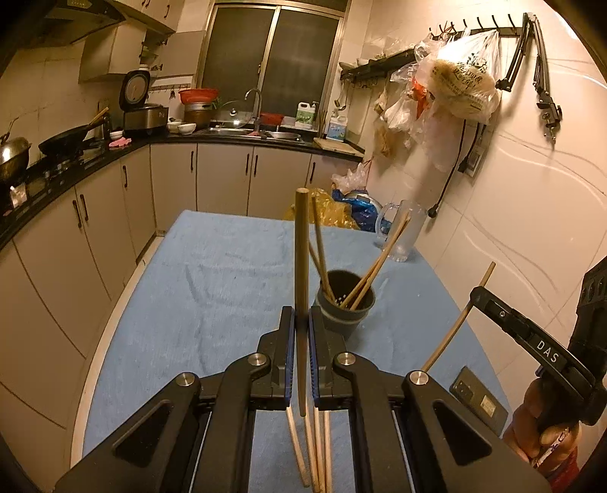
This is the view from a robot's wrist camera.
Q1. how much further is point [271, 270] than point [215, 294] from the cam
Round it. Reply in plain English.
A1. About 8 cm.

Q2. How far away from the viewer does the tabletop seen at [213, 288] sit? Round it. Reply in plain English.
A2. It's 39 cm away.

Q3. camera to point [342, 380] distance pls
Round it. Reply in plain English.
A3. I'd say 7 cm.

Q4. depth from camera for point [174, 185]
Round it. Reply in plain English.
A4. Roughly 138 cm.

Q5. Tell me how far into the scene point [343, 276] sits, measured from the camera. Round it. Reply in plain English.
A5. 35 cm or so.

Q6. Need to know the nearer one: point [415, 384] or point [327, 71]. Reply in plain English.
A6. Pretty sure it's point [415, 384].

